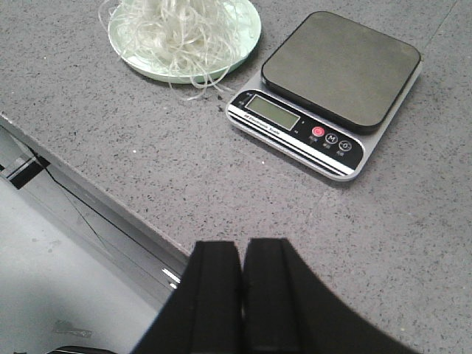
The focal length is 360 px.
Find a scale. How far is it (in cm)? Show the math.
Position in the image: (323, 99)
Edges: (272, 55), (388, 125)
Apparent size = √((388 − 272)² + (125 − 55)²) = 135 px
Real size ≈ 14.1 cm
Depth = focal length × real size / apparent size = 360 × 14.1 / 135 = 37.6 cm
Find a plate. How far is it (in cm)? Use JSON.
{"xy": [249, 26], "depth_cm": 46.1}
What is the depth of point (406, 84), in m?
0.387
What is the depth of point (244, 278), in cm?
9.5
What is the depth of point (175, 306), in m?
0.079
